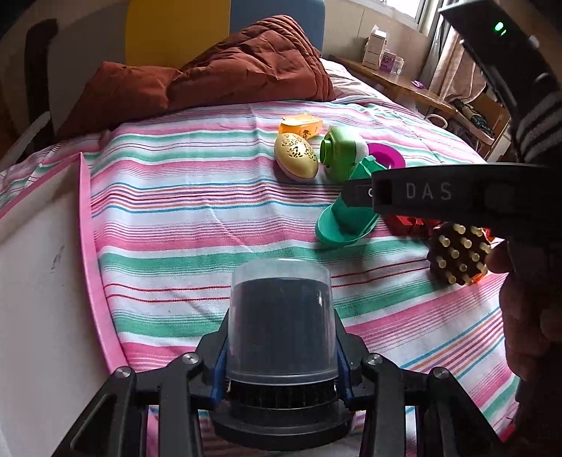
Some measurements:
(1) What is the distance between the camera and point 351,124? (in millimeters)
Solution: approximately 350 millimetres
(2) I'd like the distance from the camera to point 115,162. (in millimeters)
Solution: approximately 199 millimetres
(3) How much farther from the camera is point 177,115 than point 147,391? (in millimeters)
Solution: approximately 239 millimetres
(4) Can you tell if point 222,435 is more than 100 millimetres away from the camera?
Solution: no
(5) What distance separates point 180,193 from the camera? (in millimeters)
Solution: approximately 192 millimetres
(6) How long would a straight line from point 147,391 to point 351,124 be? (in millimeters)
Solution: approximately 408 millimetres
